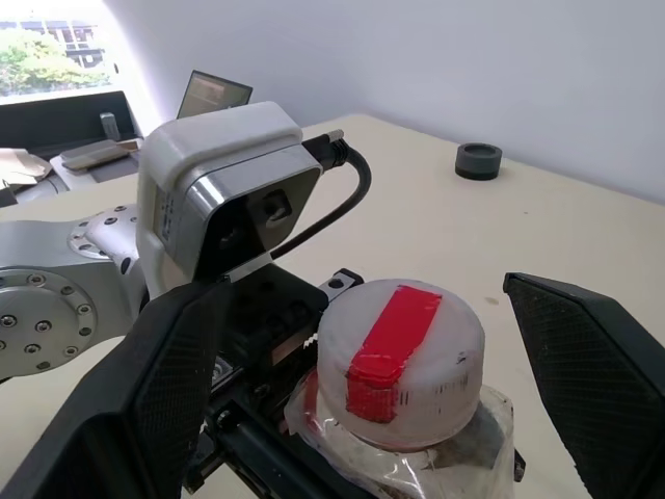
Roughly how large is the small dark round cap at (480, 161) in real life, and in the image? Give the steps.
True span ≈ 5.9 cm
Edge pixels: (457, 158), (499, 165)
Span in pixels = √((499 − 457)² + (165 − 158)²) = 43 px
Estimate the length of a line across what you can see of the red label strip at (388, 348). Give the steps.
True span ≈ 3.4 cm
Edge pixels: (361, 417), (413, 288)
Span in pixels = √((413 − 361)² + (417 − 288)²) = 139 px
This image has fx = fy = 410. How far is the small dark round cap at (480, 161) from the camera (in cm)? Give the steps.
Distance from the camera = focal length × true span ÷ span in pixels = 410 × 5.9 ÷ 43 = 56.3 cm
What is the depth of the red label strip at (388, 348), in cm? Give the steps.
Distance from the camera = focal length × true span ÷ span in pixels = 410 × 3.4 ÷ 139 = 10.0 cm
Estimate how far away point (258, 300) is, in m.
0.142
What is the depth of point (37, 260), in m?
0.176
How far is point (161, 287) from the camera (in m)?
0.131
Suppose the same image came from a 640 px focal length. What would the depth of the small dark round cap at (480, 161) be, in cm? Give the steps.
Distance from the camera = focal length × true span ÷ span in pixels = 640 × 5.9 ÷ 43 = 87.8 cm
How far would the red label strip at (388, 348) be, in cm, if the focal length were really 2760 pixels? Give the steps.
Distance from the camera = focal length × true span ÷ span in pixels = 2760 × 3.4 ÷ 139 = 67.5 cm
